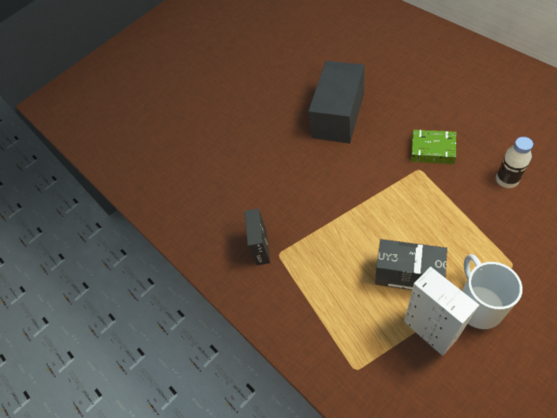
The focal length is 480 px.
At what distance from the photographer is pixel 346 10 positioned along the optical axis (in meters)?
1.342

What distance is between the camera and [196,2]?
146.1 centimetres

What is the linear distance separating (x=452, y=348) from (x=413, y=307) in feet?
0.430

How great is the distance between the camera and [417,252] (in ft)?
2.802

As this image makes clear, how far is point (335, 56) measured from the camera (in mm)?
1255

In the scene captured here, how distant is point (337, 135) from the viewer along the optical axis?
1.090 m

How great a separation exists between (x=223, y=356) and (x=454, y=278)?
861mm

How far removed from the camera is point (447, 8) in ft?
4.057

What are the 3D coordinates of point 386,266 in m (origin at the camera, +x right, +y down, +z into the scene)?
(0.193, 0.102, 0.849)

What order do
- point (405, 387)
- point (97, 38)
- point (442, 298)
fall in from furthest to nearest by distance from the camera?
point (97, 38) > point (405, 387) > point (442, 298)

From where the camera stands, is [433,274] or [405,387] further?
[405,387]

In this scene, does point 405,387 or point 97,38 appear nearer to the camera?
point 405,387

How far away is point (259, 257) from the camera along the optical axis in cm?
94.8

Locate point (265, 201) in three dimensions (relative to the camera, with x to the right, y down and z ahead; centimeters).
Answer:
(-2.8, -1.6, 105.6)

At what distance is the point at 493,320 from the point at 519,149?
12.80 inches

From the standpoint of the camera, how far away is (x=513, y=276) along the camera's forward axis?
0.786m

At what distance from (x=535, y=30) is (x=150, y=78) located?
3.200 feet

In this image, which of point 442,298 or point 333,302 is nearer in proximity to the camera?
point 442,298

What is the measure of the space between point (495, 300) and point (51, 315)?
1454 millimetres

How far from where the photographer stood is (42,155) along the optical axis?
207.3 centimetres

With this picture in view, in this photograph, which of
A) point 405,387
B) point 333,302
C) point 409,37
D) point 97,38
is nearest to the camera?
point 405,387

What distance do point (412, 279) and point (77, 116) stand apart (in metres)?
0.964

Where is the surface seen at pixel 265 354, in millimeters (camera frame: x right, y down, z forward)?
(-23, 271, 885)
